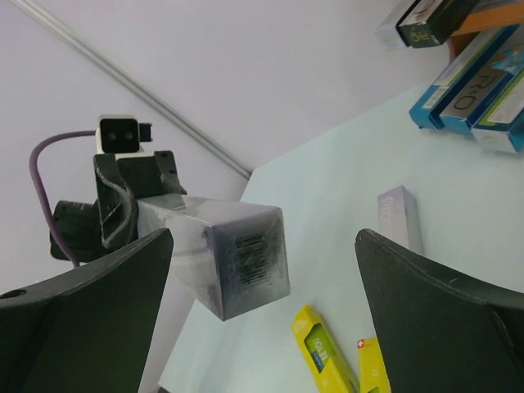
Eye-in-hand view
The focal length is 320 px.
Is the gripper positioned right of where the yellow carton at 333,376 is? (Y/N)
=> N.
Which way does the silver box at 399,223 need to move, left or right, to be horizontally centred in the photo?
=> Left.
Up or down in the image: which way must the yellow carton at 333,376 move to reach the silver box at 399,223?
=> Up.
